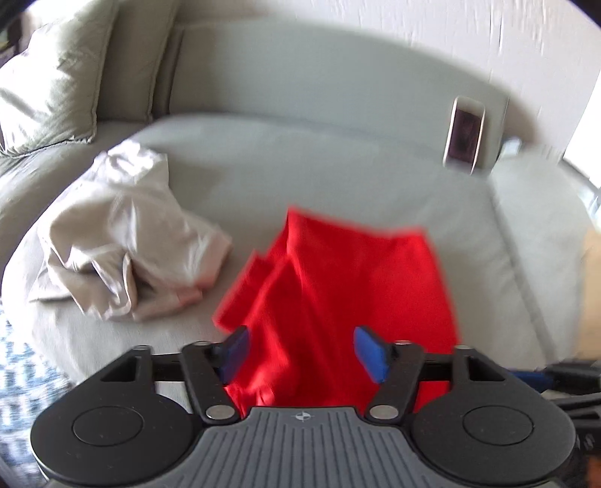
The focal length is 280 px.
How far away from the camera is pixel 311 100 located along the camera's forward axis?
0.561 m

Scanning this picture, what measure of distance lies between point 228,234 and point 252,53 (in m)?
0.515

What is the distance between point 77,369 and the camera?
191 mm

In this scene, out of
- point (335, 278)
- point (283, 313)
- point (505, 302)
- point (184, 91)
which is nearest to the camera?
point (283, 313)

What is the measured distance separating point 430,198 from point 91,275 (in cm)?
47.7

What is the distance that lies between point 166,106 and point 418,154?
2.139 feet

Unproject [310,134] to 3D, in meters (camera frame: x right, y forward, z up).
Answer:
(0.012, 0.512, 0.256)

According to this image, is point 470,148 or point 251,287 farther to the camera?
point 470,148

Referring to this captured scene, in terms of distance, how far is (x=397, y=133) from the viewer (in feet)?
1.835

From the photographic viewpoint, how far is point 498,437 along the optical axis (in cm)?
4.3

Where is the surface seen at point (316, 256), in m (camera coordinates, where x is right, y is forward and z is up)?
(0.011, 0.255, 0.006)

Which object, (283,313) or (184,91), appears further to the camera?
(184,91)

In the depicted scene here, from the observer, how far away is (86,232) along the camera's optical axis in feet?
0.703

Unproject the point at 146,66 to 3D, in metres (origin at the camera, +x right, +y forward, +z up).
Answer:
(-0.398, 0.487, 0.499)

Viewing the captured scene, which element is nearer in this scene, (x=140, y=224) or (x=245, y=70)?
(x=140, y=224)

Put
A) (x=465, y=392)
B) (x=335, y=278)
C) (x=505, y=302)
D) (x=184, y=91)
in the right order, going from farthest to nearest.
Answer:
(x=184, y=91) → (x=505, y=302) → (x=335, y=278) → (x=465, y=392)

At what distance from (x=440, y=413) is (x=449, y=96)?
2.206ft

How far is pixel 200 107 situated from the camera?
60.3 cm

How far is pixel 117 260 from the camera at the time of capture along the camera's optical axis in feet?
0.687

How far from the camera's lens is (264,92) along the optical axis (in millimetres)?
568

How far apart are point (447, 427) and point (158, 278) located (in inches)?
9.16

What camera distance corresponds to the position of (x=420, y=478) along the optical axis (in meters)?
0.038

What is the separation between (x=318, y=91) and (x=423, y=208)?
0.373 meters
